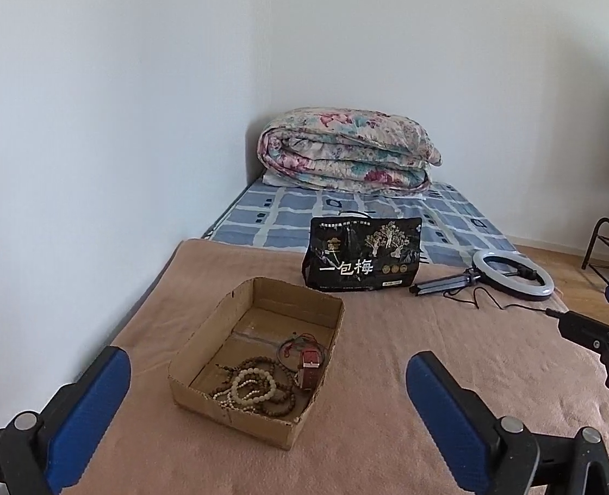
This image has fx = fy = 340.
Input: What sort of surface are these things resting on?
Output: A bed with a pinkish-tan cover
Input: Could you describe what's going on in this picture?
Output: A robot's two gripper fingers with blue pads reach in over a bed that has an open cardboard box of beaded jewellery on it. Behind the box are a black package with Chinese writing and a ring light with a folded stand. A floral quilt is folded up at the far end, against plain pale walls.
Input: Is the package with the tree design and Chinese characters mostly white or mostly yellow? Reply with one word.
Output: Black
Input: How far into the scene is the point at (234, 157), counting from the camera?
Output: ~110.5 centimetres
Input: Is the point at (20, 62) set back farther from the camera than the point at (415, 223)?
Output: No
